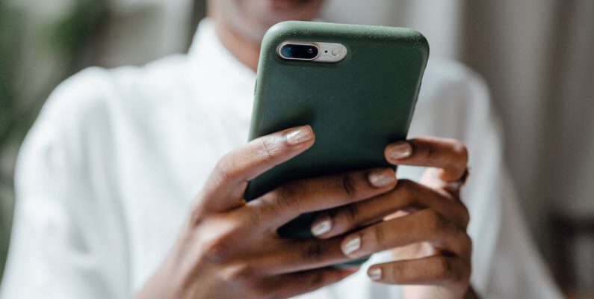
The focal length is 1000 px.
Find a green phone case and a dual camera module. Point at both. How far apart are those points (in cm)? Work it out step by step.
Green phone case: pixel (336, 100), depth ≈ 49.7 cm
Dual camera module: pixel (311, 51), depth ≈ 47.3 cm
Difference in the image plane ≈ 2.5 cm
Depth difference = 49.7 − 47.3 = 2.4 cm
Total distance = √(difference in the image plane² + depth difference²) = √(2.5² + 2.4²) = 3.5 cm
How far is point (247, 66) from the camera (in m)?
0.717
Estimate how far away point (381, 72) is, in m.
0.489
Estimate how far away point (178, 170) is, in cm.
69.6
